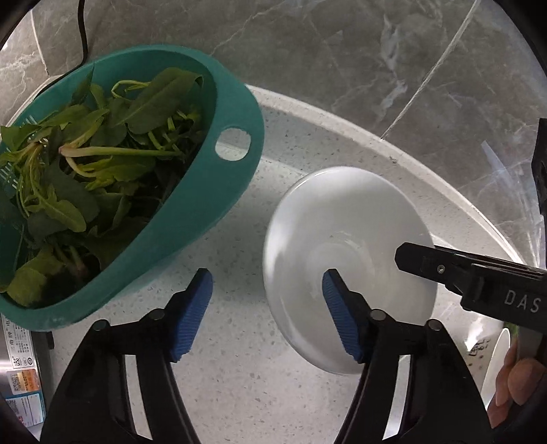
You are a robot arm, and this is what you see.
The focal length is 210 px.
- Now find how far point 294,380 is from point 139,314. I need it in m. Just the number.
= 0.149
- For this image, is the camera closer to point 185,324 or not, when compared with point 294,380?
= yes
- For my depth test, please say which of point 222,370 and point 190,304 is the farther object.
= point 222,370
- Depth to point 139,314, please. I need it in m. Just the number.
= 0.147
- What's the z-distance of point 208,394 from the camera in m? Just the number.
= 0.128
